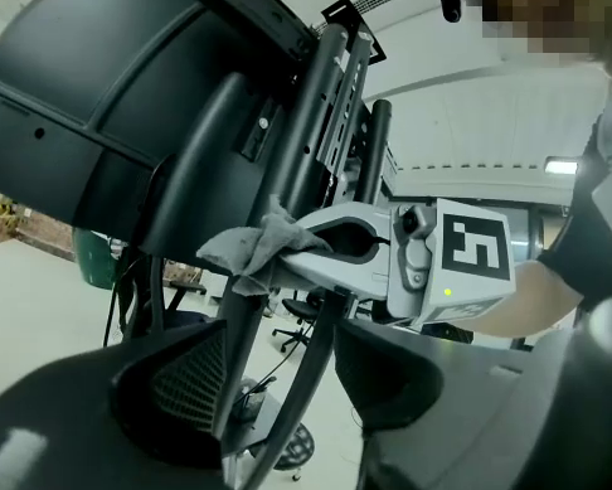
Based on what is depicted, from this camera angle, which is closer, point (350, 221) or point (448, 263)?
point (448, 263)

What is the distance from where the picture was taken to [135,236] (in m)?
0.19

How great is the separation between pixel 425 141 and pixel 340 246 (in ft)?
9.14

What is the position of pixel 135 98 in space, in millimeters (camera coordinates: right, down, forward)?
(-222, -194, 149)

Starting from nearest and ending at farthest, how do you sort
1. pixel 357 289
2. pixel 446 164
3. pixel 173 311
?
pixel 357 289 < pixel 173 311 < pixel 446 164

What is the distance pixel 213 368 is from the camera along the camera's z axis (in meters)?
0.07

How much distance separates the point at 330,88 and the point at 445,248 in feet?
0.84

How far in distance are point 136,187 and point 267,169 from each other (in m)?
0.17

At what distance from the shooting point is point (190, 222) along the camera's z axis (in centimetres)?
22.0

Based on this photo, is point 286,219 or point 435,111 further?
point 435,111

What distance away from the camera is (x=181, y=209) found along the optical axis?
0.689ft

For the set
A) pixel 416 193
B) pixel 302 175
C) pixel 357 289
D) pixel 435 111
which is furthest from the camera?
pixel 416 193

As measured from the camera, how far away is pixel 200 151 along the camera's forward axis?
0.22m

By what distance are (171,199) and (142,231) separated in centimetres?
5.8

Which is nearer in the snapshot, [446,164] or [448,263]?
[448,263]

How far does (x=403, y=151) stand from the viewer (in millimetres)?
2478

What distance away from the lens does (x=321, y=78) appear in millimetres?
215

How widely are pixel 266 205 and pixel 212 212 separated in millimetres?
100

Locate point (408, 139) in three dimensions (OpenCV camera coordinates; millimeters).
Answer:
(1391, -1359, 2185)

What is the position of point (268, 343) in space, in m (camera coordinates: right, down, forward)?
(-0.418, 1.181, 2.124)

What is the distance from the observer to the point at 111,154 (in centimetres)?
14.7

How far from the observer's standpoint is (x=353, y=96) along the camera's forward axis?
1.148ft

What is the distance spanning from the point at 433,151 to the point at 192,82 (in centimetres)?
298.4
